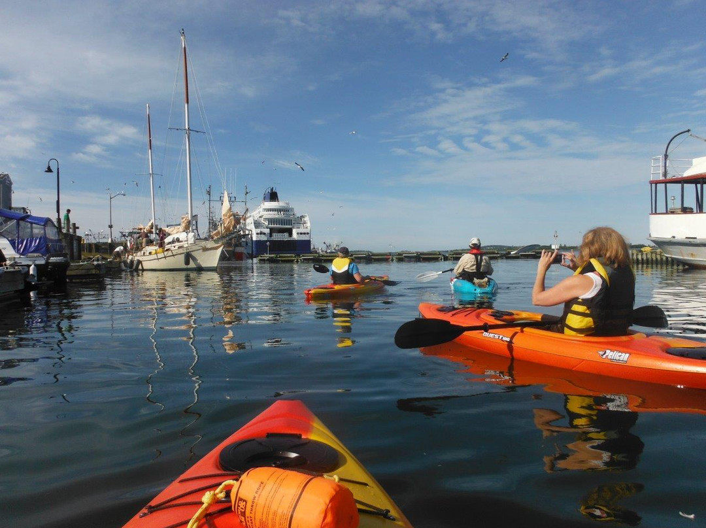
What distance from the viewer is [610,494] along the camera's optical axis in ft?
9.05

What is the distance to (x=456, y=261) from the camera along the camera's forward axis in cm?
5394

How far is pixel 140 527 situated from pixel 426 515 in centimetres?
150

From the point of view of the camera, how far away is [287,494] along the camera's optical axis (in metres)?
1.65

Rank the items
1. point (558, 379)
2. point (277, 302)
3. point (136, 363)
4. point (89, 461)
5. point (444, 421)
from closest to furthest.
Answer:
point (89, 461)
point (444, 421)
point (558, 379)
point (136, 363)
point (277, 302)

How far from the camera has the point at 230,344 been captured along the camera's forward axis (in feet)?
24.3

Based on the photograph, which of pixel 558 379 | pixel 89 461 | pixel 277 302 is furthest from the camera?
pixel 277 302

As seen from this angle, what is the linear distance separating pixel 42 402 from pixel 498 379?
192 inches

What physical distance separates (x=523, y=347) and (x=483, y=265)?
8.10 metres

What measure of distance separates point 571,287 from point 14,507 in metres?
5.01

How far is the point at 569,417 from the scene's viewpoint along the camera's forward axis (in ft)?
13.2

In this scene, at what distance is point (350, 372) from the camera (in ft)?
18.5

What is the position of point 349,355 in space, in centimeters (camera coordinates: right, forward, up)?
(-5, 652, -130)

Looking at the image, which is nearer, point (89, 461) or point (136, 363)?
point (89, 461)

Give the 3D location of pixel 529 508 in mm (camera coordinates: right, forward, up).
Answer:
(1018, 2656, -1411)

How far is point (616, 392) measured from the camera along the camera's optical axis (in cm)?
468

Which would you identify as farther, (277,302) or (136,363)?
(277,302)

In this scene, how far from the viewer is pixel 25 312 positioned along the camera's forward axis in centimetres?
1227

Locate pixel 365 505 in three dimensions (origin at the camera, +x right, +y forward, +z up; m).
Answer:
(0.06, 2.04, -1.07)

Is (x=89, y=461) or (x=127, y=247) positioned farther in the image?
(x=127, y=247)

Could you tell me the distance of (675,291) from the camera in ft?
50.6

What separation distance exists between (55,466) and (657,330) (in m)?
8.75

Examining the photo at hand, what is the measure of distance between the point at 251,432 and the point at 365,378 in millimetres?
2596
